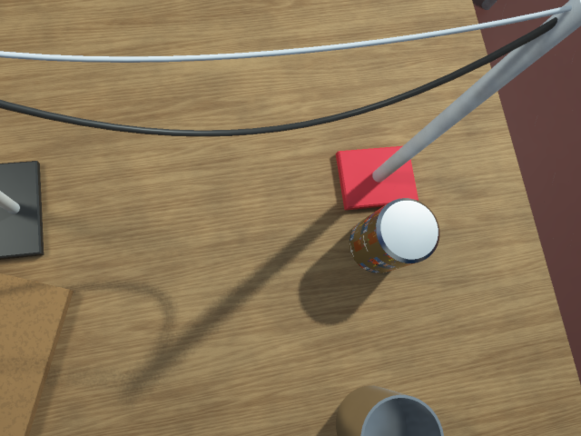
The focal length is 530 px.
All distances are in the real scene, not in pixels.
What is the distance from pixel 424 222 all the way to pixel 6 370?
0.490 m

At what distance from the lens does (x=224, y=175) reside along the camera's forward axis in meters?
0.679

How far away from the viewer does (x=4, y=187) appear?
24.05 inches

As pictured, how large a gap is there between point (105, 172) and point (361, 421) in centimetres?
42.0

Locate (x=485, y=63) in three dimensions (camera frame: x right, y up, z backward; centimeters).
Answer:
(14.3, 11.4, -39.8)

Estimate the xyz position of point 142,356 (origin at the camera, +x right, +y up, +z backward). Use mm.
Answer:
(-175, -164, -614)

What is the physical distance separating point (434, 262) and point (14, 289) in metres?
0.518

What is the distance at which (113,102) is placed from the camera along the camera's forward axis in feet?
2.205

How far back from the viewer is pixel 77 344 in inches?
23.77

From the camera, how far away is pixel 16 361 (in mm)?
568

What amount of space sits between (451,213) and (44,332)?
533 mm

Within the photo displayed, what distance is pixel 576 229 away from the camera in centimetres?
151.7

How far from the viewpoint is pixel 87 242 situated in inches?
24.80

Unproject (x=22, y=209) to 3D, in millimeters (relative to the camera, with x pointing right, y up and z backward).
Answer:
(-319, 10, -609)

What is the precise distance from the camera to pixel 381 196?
2.283 feet

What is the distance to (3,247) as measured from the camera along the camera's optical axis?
597mm
